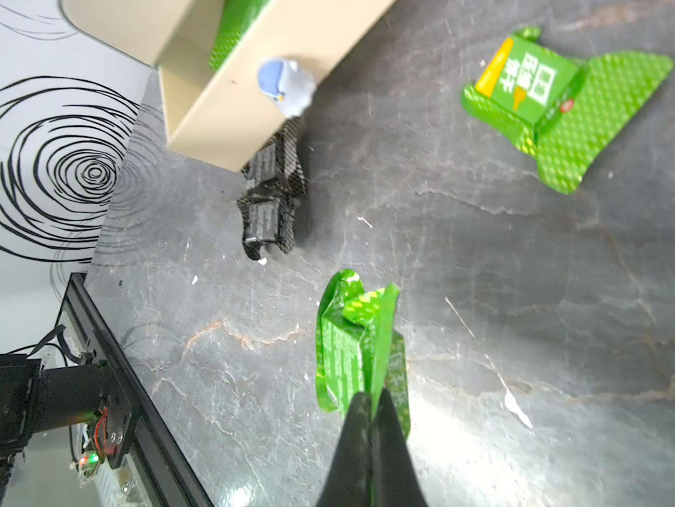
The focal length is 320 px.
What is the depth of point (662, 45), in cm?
15.2
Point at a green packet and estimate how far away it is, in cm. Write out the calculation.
Location: (558, 104)
Endpoints: (507, 39), (620, 130)
Span in the image = √((620 − 507)² + (130 − 39)²) = 145 px
Actual span ≈ 7.2 cm
Distance = focal length × actual span ÷ span in the image = 320 × 7.2 ÷ 145 = 15.9 cm
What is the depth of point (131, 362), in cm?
40.9
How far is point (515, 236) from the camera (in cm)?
17.3
